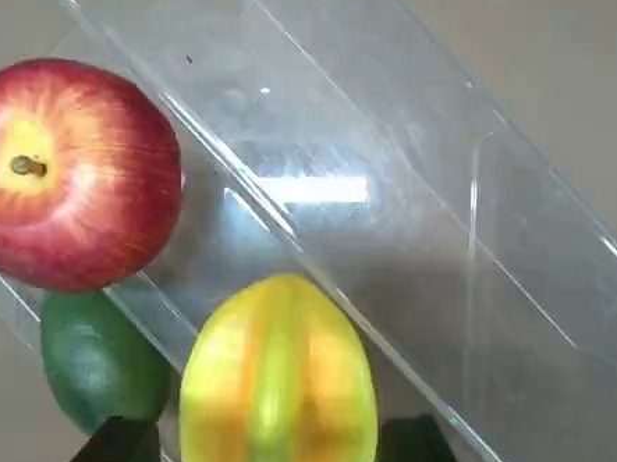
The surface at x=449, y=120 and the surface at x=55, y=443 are 12.3 inches apart.
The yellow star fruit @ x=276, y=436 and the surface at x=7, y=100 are 5.3 inches apart.
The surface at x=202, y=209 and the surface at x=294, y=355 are 6.5 inches apart.
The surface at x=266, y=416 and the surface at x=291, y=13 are 9.4 inches apart.
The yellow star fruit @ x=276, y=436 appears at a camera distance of 6.7 inches.
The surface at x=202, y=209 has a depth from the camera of 12.7 inches.
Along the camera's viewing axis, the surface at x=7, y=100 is 6.6 inches out.
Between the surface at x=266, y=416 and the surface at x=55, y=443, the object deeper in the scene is the surface at x=55, y=443.
